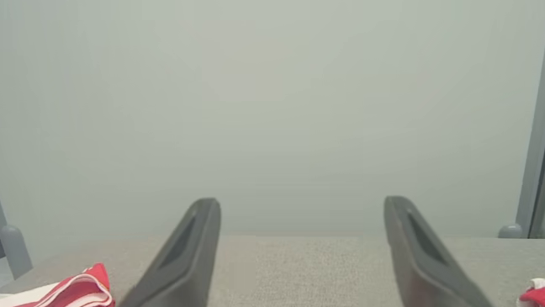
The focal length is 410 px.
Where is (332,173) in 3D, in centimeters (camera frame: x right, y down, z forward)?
(10.3, 3.5, 69.2)

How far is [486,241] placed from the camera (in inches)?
16.88

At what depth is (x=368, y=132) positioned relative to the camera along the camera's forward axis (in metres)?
0.665

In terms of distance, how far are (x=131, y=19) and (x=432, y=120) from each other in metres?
0.492

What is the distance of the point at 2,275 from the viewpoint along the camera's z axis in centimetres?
106.5

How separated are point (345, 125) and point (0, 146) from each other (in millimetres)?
597

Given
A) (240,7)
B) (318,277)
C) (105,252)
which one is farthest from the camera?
(240,7)

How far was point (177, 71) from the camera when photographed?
0.676 metres

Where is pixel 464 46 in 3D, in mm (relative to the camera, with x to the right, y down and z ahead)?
(290, -162, 609)

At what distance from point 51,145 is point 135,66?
21.1 cm

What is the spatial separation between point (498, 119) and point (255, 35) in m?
0.404

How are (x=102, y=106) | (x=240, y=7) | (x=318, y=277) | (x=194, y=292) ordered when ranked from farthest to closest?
(x=102, y=106) → (x=240, y=7) → (x=318, y=277) → (x=194, y=292)

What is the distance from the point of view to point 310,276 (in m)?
0.372

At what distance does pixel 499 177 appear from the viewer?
2.160ft

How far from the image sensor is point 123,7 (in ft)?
2.156

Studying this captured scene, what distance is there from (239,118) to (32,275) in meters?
0.363

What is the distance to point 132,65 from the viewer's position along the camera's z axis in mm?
682

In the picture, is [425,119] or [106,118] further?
[106,118]

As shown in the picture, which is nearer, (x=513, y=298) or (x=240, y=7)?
(x=513, y=298)

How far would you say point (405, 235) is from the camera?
86 millimetres

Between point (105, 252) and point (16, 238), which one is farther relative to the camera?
point (16, 238)

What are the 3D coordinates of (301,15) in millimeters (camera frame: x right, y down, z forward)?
(45, -205, 629)

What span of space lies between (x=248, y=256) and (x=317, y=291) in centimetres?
10.0
